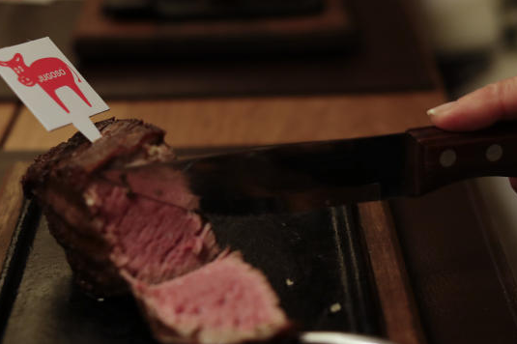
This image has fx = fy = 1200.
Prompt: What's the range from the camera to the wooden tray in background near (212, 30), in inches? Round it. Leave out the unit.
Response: 32

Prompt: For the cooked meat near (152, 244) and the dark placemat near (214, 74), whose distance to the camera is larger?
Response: dark placemat

